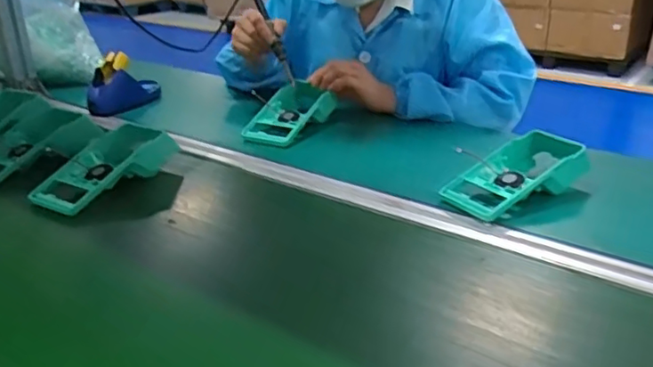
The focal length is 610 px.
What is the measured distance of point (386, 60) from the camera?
1.051 meters

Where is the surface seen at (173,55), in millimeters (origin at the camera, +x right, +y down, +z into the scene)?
(-442, -368, 1753)

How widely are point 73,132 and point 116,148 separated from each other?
9.0 cm

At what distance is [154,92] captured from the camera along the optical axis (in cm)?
110.5

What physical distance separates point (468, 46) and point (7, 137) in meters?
0.726

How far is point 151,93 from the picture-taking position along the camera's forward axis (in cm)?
110.0

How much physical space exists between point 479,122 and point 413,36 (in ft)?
0.613

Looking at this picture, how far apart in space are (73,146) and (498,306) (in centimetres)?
121.9

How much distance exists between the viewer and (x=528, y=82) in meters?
1.017

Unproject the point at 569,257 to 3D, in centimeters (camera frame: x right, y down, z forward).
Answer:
(25.8, 7.9, 64.5)

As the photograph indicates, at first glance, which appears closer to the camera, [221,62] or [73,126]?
[73,126]

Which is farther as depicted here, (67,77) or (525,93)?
(67,77)

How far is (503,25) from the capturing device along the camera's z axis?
1.028 meters

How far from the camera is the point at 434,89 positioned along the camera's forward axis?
3.227 ft

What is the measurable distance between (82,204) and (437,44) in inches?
24.70

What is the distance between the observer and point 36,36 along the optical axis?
111.1 cm

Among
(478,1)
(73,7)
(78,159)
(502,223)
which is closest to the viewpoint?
(502,223)

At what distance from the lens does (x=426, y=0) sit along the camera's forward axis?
1.012 metres

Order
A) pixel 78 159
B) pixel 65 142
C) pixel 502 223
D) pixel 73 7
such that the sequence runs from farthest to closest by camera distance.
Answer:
pixel 73 7, pixel 65 142, pixel 78 159, pixel 502 223

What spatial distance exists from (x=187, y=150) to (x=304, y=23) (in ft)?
1.420

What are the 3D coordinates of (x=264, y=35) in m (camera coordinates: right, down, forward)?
(-0.097, -0.232, 0.953)

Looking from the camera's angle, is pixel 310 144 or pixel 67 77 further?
pixel 67 77

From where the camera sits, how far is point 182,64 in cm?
179.4
